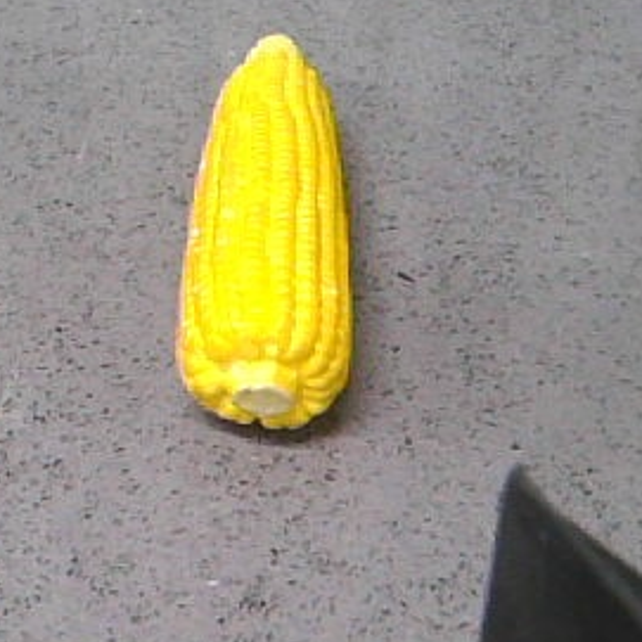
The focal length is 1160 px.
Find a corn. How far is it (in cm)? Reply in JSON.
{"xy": [264, 318], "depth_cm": 32.5}
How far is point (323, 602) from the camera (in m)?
0.310
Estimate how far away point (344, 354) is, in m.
0.333
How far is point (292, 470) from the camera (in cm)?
34.1
